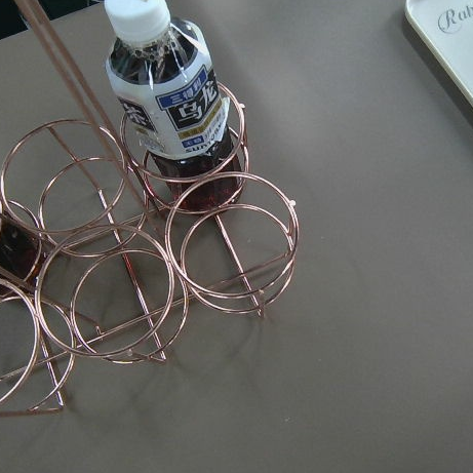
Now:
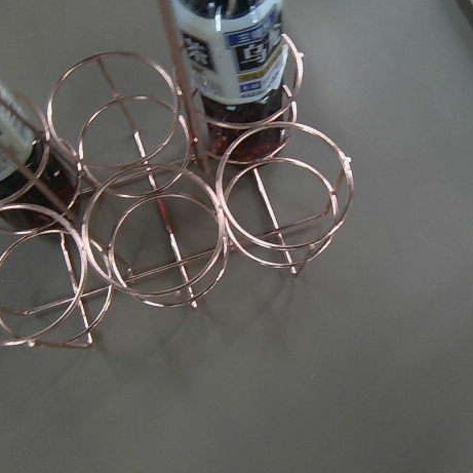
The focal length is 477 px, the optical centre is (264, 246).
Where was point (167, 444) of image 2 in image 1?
out of view
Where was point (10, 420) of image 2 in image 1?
out of view
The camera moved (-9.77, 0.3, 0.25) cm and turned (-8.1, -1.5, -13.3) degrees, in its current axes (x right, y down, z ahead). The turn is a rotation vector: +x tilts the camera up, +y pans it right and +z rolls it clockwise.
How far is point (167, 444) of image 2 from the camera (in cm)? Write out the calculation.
In image 1: out of view, so can't triangulate
Depth ≈ 38.0 cm
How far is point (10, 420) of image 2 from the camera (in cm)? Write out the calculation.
In image 1: out of view, so can't triangulate
Depth ≈ 38.0 cm
